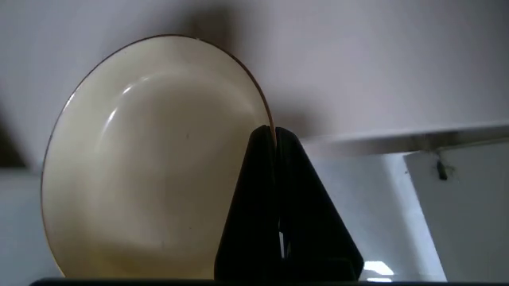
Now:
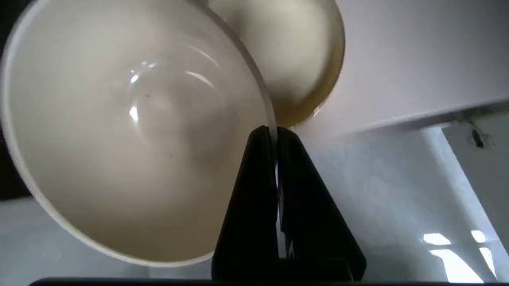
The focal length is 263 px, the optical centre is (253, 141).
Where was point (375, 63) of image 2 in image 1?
[363, 62]
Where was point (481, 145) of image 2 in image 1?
[445, 178]
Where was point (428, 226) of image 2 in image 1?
[379, 256]
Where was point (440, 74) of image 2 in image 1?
[434, 87]
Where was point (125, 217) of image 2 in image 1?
out of view
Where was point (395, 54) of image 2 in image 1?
[387, 55]
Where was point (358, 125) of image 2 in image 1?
[333, 135]
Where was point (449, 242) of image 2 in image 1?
[394, 272]
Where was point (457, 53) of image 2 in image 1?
[456, 66]
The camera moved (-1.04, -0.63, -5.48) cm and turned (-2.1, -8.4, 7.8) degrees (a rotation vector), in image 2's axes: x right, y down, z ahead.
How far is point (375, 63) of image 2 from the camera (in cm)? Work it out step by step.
Match in image 1: (363, 62)
Lens distortion: small
Corrected for the turn = (363, 62) rotated by (2.1, 8.4, -7.8) degrees = (399, 27)
Shift in y = 27 - 63 = -36 px
Pixels from centre = 27 - 141 = -114 px
Depth = (focal length * move down - pixels from centre * move ahead) / shift = (263 * (-0.63) - (-114) * (-5.48)) / (-36) = (-165.69 - 624.72) / (-36) = -790.41 / (-36) = 22.0 cm
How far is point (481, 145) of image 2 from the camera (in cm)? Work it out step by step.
Match in image 1: (445, 178)
Lens distortion: small
Corrected for the turn = (445, 178) rotated by (2.1, 8.4, -7.8) degrees = (514, 140)
Shift in x = 514 - 481 = 33 px
Pixels from centre = 514 - 253 = 261 px
Depth = (focal length * move right - pixels from centre * move ahead) / shift = (263 * (-1.04) - 261 * (-5.48)) / 33 = (-273.52 - (-1430.28)) / 33 = 1156.76 / 33 = 35.1 cm
